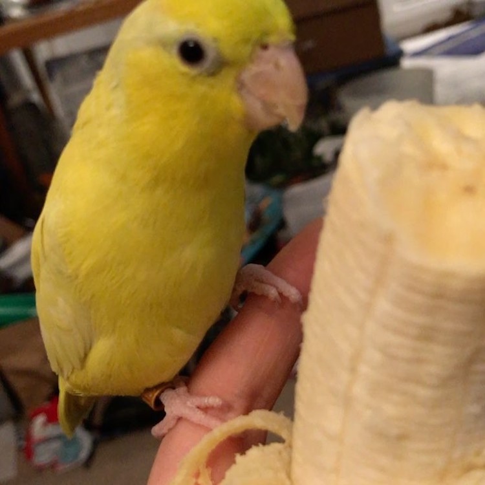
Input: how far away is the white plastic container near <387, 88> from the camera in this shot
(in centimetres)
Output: 108.2 cm.
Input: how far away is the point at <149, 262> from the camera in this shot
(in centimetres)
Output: 46.6 cm.
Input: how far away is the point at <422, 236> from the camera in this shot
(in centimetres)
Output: 30.4 cm.
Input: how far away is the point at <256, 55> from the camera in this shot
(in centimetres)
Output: 41.9 cm.
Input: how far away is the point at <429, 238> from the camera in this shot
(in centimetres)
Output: 30.5 cm.
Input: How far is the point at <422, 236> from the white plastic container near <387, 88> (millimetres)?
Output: 807 mm.
